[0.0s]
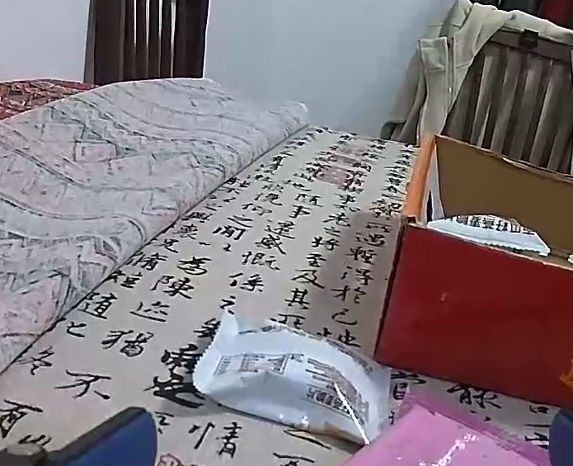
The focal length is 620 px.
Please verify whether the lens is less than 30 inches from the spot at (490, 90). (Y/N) N
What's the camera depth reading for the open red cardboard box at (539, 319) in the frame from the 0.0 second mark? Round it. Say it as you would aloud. ten inches
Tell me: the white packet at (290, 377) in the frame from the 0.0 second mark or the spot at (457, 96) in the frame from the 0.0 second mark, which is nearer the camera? the white packet at (290, 377) in the frame from the 0.0 second mark
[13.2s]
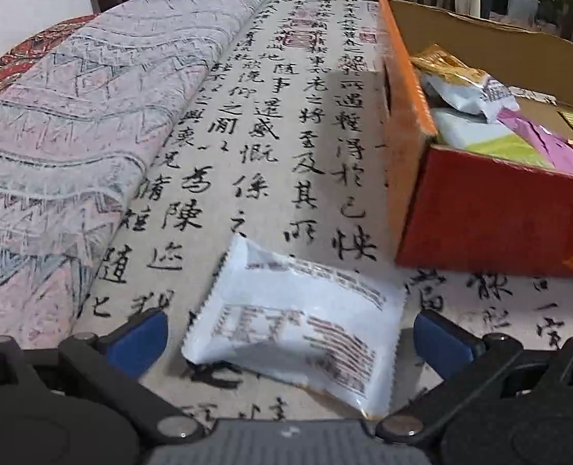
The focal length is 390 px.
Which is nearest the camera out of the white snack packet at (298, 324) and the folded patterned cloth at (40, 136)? the white snack packet
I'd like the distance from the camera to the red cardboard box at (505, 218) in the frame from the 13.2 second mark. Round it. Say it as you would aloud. five inches
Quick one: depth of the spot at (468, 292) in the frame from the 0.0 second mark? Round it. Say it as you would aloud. ten inches
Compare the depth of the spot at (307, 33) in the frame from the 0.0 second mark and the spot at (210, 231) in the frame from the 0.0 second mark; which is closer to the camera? the spot at (210, 231) in the frame from the 0.0 second mark
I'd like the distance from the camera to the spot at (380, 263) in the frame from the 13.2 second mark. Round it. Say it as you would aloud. seven inches
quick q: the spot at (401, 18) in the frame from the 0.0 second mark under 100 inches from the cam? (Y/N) Y
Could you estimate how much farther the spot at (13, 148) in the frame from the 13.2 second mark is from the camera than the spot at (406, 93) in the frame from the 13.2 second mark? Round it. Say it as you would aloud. three inches
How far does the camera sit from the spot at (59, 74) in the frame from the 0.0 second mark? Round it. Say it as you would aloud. thirty-four inches
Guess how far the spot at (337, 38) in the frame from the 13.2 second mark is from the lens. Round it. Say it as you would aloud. fifteen inches
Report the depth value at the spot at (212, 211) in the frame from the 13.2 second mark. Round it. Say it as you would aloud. eight inches
